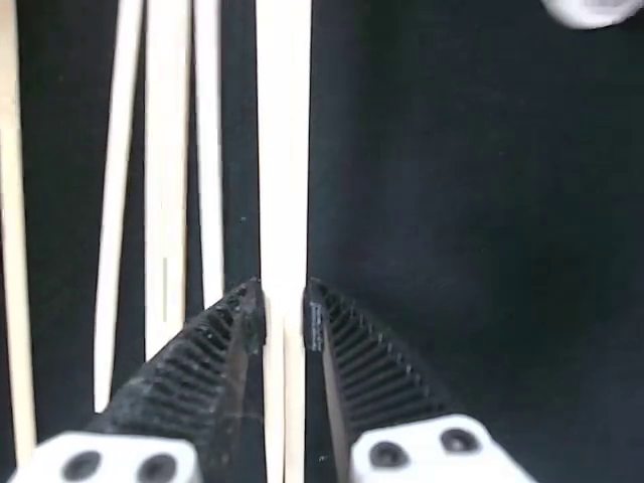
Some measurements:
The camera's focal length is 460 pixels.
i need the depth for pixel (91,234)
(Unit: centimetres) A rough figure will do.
About 16 centimetres.
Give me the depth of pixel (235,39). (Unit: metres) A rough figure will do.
About 0.16 metres.
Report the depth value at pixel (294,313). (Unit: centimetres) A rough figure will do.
About 14 centimetres.
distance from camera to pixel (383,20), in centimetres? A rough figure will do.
About 16 centimetres.
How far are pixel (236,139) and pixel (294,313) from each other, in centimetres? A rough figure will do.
About 7 centimetres.
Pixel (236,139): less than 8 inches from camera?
Yes.
